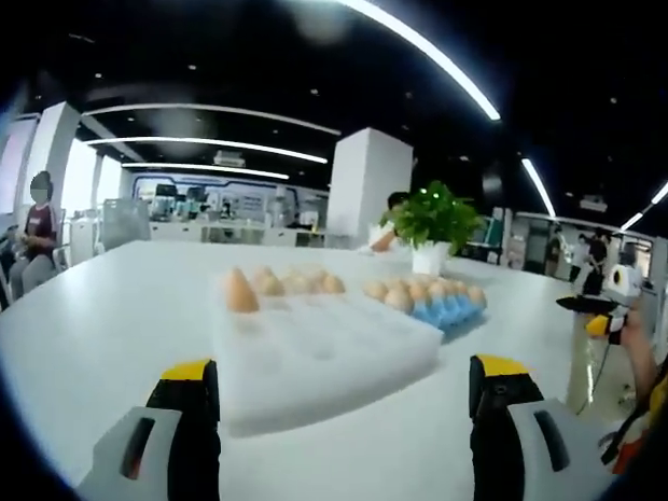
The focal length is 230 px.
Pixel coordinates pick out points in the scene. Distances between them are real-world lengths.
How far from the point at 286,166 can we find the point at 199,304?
232.42 inches

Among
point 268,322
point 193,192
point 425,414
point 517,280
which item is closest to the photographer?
point 425,414

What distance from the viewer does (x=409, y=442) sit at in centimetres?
11.5

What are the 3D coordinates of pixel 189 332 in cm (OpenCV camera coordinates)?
(-17.8, 9.9, 22.6)

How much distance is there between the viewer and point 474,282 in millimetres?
734

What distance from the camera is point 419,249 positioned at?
845 mm

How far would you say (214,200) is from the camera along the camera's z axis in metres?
4.965

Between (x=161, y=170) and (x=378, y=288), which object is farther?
(x=161, y=170)

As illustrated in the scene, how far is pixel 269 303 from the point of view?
28.7 centimetres

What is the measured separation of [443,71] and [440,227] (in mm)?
1991

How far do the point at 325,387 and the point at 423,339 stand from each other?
4.87 inches

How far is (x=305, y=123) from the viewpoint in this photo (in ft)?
11.566

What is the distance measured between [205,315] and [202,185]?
18.780 feet

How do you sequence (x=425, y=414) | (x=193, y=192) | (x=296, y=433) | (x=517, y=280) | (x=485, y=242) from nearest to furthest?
(x=296, y=433), (x=425, y=414), (x=517, y=280), (x=485, y=242), (x=193, y=192)

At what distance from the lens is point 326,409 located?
0.151 metres

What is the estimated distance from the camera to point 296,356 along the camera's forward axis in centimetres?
18.8

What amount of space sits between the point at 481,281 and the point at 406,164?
11.436 ft

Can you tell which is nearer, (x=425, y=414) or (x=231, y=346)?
(x=425, y=414)

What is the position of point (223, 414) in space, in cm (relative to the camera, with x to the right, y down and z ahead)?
(-8.4, 12.2, 12.4)

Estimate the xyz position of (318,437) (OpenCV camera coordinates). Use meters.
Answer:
(-0.012, 0.131, 0.120)

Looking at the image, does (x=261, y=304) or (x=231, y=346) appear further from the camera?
(x=261, y=304)

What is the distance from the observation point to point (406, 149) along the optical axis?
3.682 metres

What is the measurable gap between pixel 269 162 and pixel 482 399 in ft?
19.980
